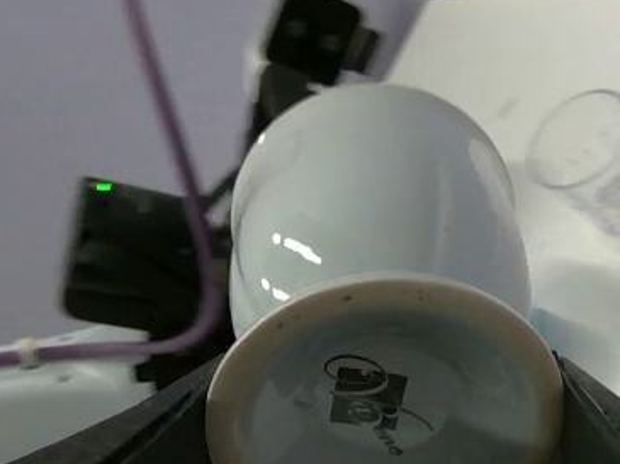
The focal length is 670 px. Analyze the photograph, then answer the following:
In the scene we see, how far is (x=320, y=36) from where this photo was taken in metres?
0.322

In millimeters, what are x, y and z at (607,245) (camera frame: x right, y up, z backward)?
(237, -10, -504)

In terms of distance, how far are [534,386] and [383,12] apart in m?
0.903

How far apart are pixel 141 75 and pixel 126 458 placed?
0.752 m

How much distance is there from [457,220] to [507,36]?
68.1 cm

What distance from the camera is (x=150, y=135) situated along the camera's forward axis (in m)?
0.809

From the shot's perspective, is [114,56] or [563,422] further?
[114,56]

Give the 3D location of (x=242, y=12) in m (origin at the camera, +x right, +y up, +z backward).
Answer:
(-0.078, 0.263, -0.849)

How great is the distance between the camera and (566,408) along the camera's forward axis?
111 mm

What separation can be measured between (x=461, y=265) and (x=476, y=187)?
2.2 cm

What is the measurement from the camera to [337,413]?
122mm

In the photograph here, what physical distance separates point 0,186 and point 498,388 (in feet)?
2.361

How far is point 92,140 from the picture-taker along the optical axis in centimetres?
78.0

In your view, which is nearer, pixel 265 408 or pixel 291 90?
pixel 265 408

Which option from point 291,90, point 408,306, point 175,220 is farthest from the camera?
point 175,220

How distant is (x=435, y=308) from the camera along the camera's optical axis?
0.107 m

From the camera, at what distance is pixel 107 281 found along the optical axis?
336 millimetres

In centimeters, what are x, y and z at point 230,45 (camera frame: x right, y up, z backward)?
(-9.2, 22.3, -84.6)

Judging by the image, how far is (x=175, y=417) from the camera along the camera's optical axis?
0.109 meters

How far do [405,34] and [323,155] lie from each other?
878 mm

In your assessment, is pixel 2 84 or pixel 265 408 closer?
pixel 265 408

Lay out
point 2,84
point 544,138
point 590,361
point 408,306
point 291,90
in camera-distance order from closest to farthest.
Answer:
point 408,306 → point 291,90 → point 590,361 → point 544,138 → point 2,84

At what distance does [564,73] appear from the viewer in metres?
0.640
